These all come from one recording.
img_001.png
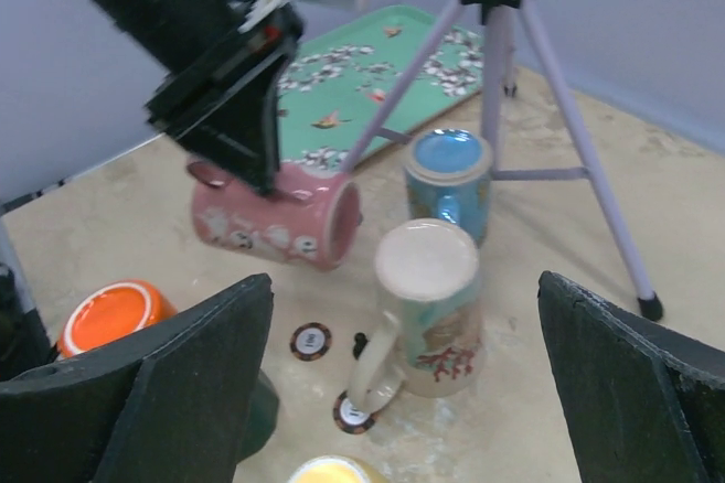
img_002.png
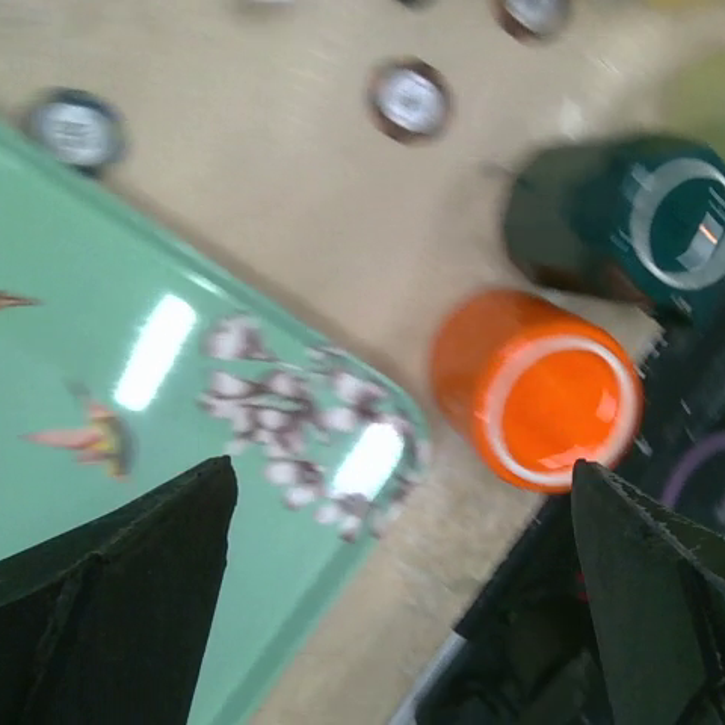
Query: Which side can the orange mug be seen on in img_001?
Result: left
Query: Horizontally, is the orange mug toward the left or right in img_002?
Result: right
